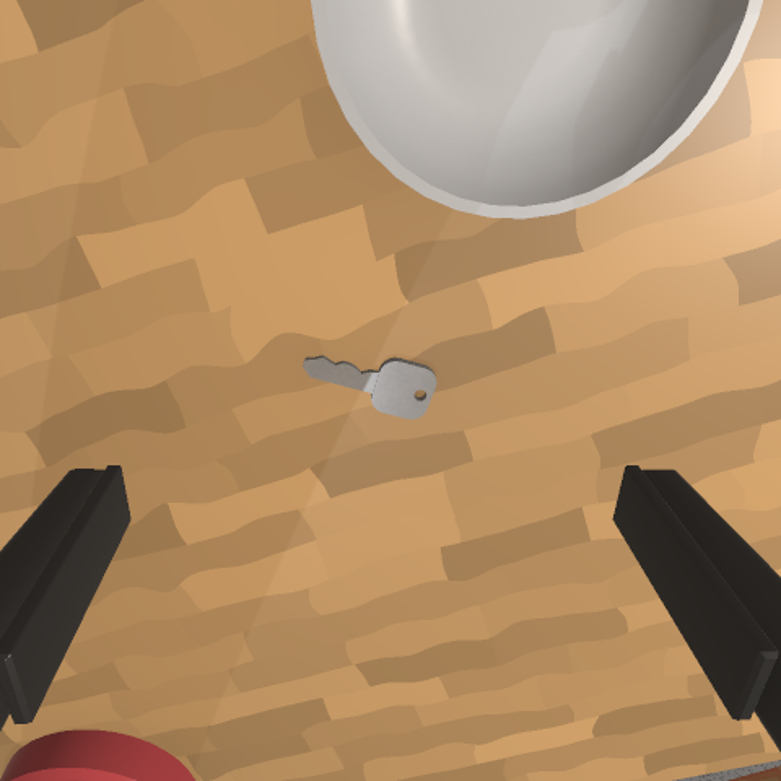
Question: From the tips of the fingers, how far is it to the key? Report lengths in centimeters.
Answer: 10.2 cm

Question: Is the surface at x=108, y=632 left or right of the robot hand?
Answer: Left

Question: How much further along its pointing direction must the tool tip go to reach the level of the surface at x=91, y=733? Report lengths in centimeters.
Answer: 9.9 cm

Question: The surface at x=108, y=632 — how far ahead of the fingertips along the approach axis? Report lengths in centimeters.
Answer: 10.1 cm

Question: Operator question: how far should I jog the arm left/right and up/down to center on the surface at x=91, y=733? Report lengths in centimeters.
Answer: 11.5 cm left / 19.6 cm down

